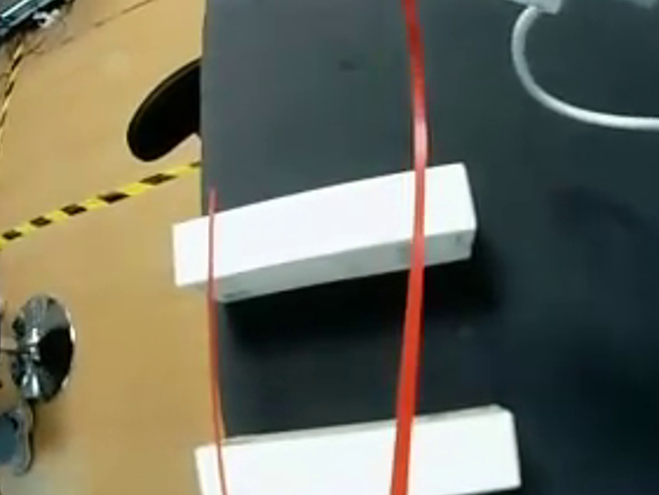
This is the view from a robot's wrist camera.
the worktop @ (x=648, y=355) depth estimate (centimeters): 44
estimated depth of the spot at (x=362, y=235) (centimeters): 43
